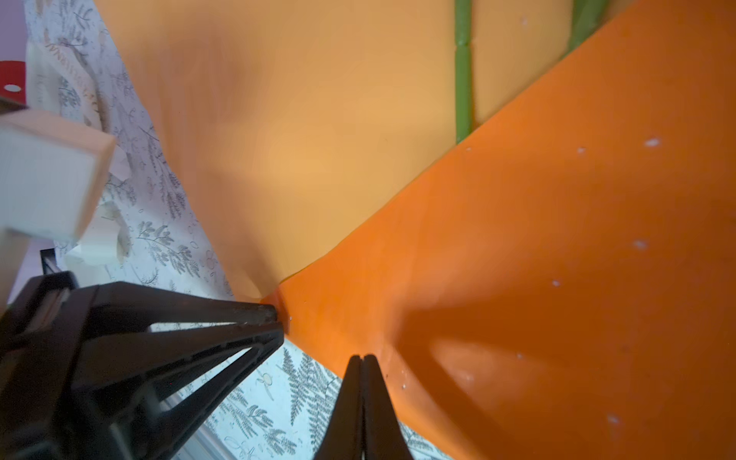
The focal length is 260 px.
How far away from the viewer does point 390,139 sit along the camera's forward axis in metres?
0.103

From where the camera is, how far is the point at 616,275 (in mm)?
72

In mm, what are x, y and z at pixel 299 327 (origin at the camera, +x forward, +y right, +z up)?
(147, -37, -55)

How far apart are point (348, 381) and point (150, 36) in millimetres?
261

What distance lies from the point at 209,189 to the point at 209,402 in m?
0.120

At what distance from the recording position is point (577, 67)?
0.070 m

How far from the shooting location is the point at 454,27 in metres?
0.087

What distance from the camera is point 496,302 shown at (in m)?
0.091

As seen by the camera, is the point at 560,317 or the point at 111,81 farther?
the point at 111,81

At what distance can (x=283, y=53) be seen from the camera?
12.6 centimetres

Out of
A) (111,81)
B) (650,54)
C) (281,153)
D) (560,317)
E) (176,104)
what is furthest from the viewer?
(111,81)

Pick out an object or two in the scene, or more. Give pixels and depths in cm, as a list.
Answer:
- thin stem (463,79): 8.6 cm

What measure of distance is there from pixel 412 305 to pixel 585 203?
0.216 ft

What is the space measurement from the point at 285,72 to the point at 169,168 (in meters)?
0.142

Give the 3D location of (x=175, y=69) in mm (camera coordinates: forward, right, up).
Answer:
(180, -132, 101)

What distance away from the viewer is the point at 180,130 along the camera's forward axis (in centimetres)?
18.8

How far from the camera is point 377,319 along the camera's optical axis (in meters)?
0.117

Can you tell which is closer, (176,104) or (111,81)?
(176,104)
